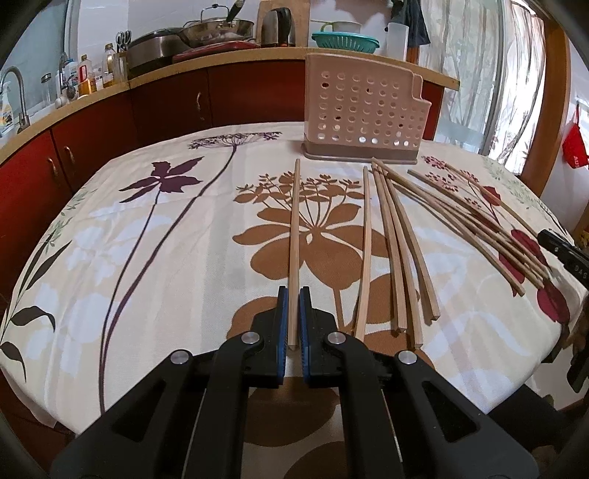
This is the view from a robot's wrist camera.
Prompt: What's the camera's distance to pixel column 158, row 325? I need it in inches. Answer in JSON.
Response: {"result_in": 4.7}

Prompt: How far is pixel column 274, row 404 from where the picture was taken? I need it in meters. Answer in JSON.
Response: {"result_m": 0.091}

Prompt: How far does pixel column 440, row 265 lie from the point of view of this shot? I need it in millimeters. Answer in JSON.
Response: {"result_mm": 158}

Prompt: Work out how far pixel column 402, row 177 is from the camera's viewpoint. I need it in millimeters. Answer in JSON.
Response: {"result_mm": 271}

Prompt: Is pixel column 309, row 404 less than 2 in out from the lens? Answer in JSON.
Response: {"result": false}

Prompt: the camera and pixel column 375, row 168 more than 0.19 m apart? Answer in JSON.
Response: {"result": true}

